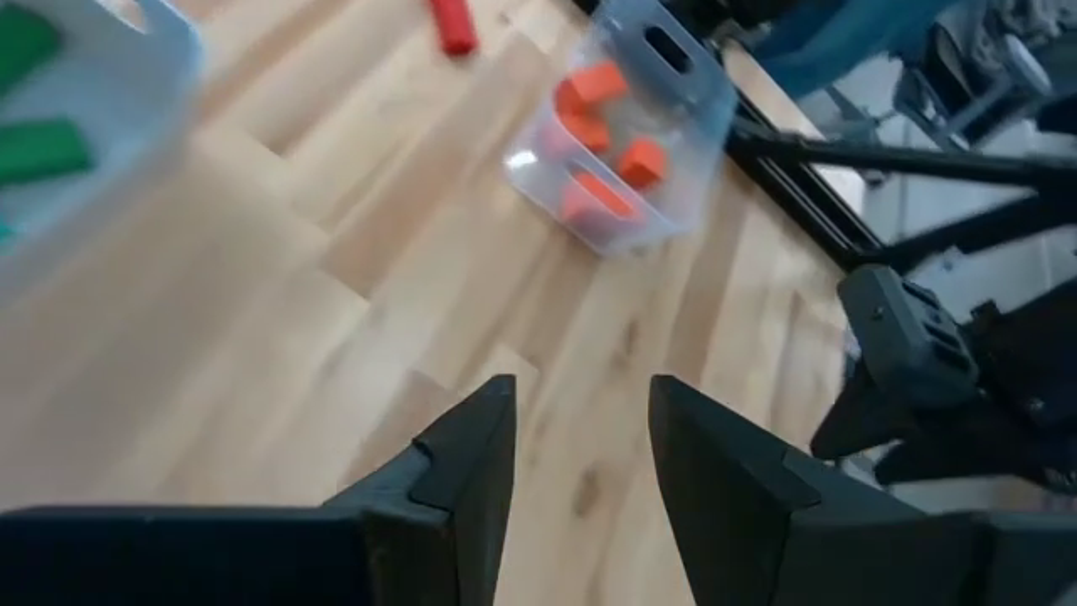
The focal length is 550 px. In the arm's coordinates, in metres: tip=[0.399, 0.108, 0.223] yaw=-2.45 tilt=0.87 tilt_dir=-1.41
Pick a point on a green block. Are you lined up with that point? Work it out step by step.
Green block: pixel (42, 145)
Going straight down, the gripper lands at: (342, 480)
Error right in the image ≈ -0.161 m
Error up in the image ≈ 0.145 m
Image right, in the arm's axes = (cos(yaw), sin(yaw)) = (cos(-2.45), sin(-2.45)) = (-0.770, -0.638)
Image up, in the arm's axes = (-sin(yaw), cos(yaw)) = (0.638, -0.770)
Move = error right · image right + error up · image up = -0.161 · (-0.770, -0.638) + 0.145 · (0.638, -0.770) = (0.216, -0.009) m
New position = tip + move = (0.399, 0.108) + (0.216, -0.009) = (0.615, 0.099) m
Distance to move = √(0.216² + (-0.009)²) = 0.216 m
Lined up (within 0.02 m)? 0.216 ≥ 0.02, so no
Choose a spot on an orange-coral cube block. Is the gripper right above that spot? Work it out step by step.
Orange-coral cube block: pixel (641, 167)
Going straight down, the gripper lands at: (342, 480)
Error right in the image ≈ 0.209 m
Error up in the image ≈ 0.260 m
Image right, in the arm's axes = (cos(yaw), sin(yaw)) = (cos(-2.45), sin(-2.45)) = (-0.770, -0.638)
Image up, in the arm's axes = (-sin(yaw), cos(yaw)) = (0.638, -0.770)
Move = error right · image right + error up · image up = 0.209 · (-0.770, -0.638) + 0.260 · (0.638, -0.770) = (0.005, -0.334) m
New position = tip + move = (0.399, 0.108) + (0.005, -0.334) = (0.404, -0.226) m
Distance to move = √(0.005² + (-0.334)²) = 0.334 m
Lined up (within 0.02 m)? 0.334 ≥ 0.02, so no
